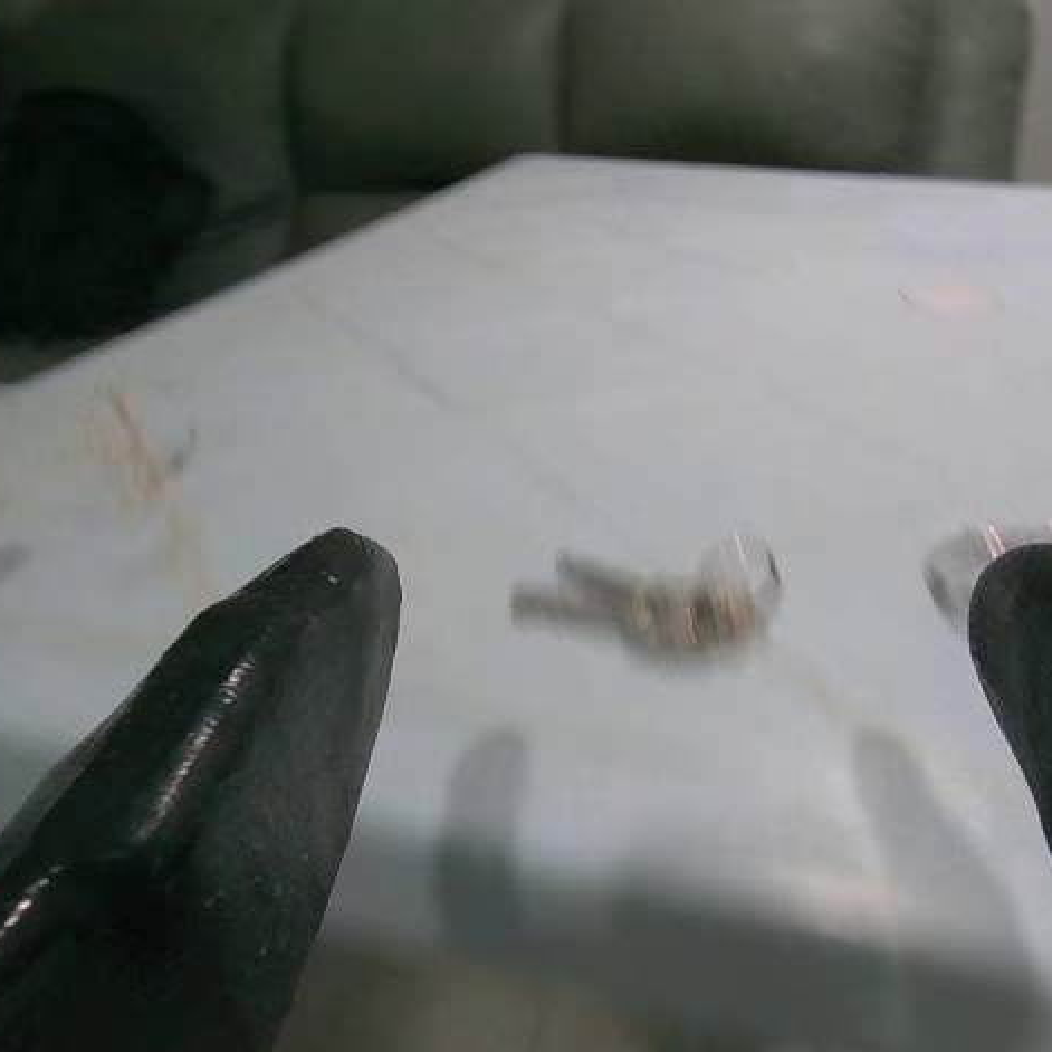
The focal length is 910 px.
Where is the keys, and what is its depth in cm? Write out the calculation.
Position in the image: (660, 601)
Opposite edges: (515, 618), (779, 593)
Size in the image = √((779 − 515)² + (618 − 593)²) = 265 px
True size ≈ 7.2 cm
Depth = focal length × true size ÷ size in the image = 910 × 7.2 ÷ 265 = 24.7 cm
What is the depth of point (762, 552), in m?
0.267
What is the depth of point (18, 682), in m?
0.222
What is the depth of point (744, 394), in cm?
38.2
